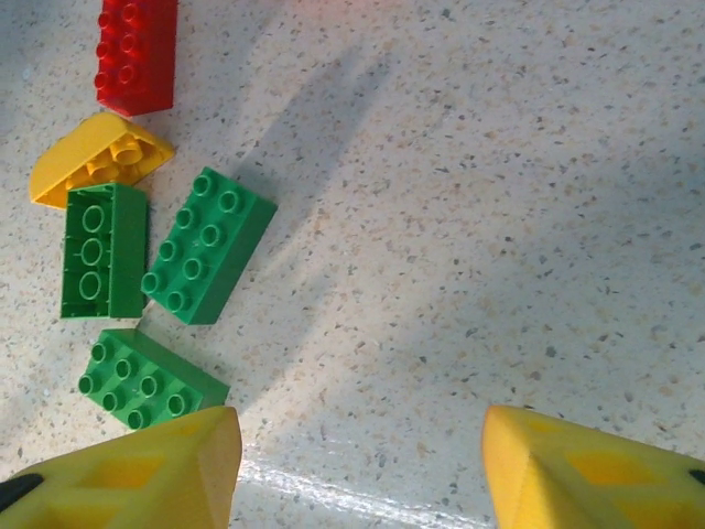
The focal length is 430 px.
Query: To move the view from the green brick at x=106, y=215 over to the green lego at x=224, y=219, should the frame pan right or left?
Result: right
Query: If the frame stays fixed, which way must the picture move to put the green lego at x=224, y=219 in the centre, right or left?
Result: right
